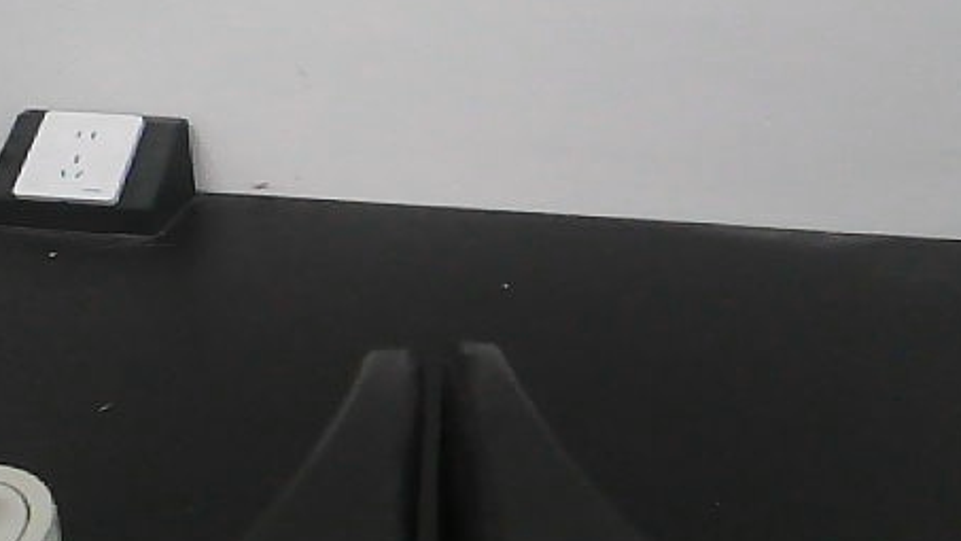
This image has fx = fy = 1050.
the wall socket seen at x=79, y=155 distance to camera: 86 centimetres
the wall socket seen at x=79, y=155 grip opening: 9 centimetres
